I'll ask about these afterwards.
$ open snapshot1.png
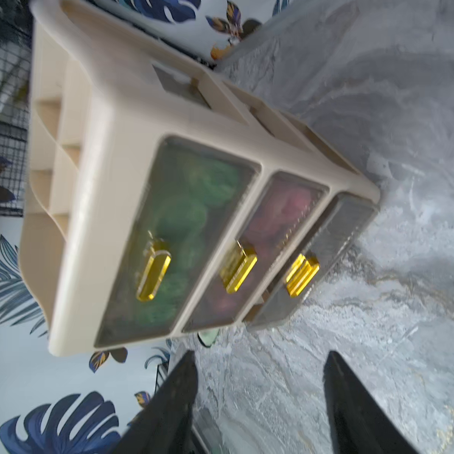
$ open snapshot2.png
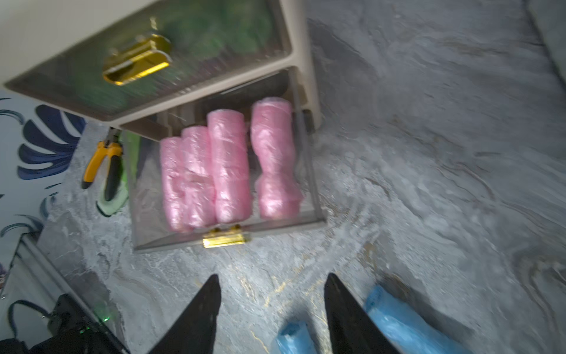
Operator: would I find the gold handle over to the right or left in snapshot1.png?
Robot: right
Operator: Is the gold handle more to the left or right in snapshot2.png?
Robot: left
